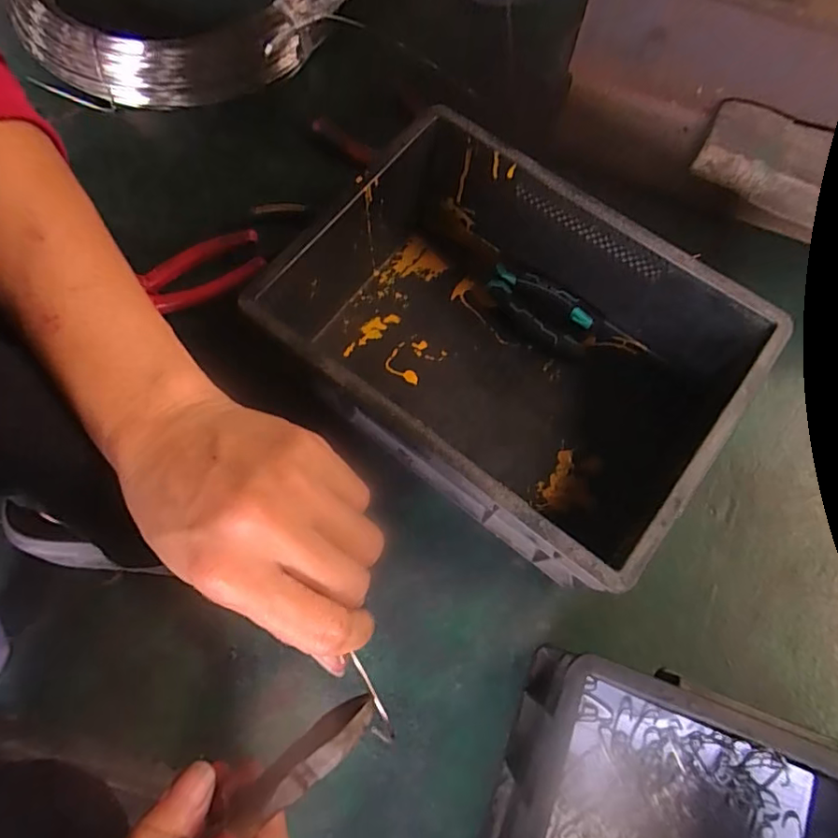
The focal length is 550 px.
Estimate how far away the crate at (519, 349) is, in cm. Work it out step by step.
Endpoints: (283, 251), (682, 512)
True size ≈ 39.9 cm
Size in pixels = √((682 - 283)² + (512 - 251)²) = 477 px
Distance from the camera = focal length × true size / size in pixels = 550 × 39.9 / 477 = 46.0 cm
